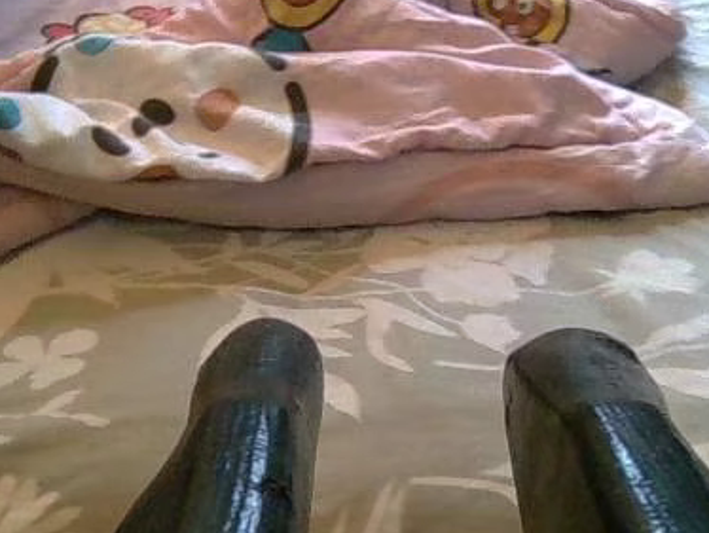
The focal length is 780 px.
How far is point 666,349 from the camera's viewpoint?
379 millimetres

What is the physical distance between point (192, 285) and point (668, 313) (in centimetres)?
25.9

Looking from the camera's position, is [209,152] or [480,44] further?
[480,44]

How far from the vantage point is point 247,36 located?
0.54 meters

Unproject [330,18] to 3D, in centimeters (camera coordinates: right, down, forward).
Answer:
(-1.6, -16.3, 51.7)

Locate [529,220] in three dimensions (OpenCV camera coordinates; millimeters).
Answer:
(107, -27, 472)

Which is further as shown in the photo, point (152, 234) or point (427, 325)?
point (152, 234)

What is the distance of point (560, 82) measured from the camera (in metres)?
0.48

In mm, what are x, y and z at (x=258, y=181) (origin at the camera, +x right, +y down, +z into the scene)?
(-54, -47, 436)

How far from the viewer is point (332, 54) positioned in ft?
1.59

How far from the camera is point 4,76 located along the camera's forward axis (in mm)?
492

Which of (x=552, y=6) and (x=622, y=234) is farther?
(x=552, y=6)

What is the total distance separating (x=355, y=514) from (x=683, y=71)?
0.48 metres

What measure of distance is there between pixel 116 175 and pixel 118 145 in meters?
0.02

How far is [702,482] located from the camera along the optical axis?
6.5 centimetres

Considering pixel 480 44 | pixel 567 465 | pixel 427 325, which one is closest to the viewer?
pixel 567 465

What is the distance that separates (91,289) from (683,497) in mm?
412

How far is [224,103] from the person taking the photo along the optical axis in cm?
46.4

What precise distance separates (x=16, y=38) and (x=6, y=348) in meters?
0.39

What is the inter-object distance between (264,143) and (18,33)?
1.221ft

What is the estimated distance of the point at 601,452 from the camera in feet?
0.22

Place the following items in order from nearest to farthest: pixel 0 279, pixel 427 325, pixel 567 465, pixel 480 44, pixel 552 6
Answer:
pixel 567 465, pixel 427 325, pixel 0 279, pixel 480 44, pixel 552 6

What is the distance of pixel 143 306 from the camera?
0.42 metres
